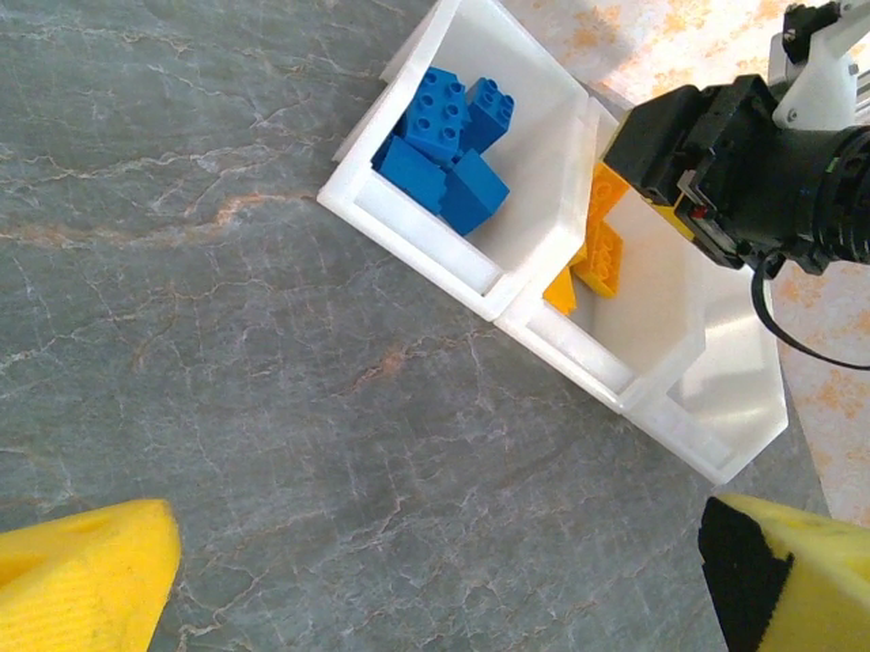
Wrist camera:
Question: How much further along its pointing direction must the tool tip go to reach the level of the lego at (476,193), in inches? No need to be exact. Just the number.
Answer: 10

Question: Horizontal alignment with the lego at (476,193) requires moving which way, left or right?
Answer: right

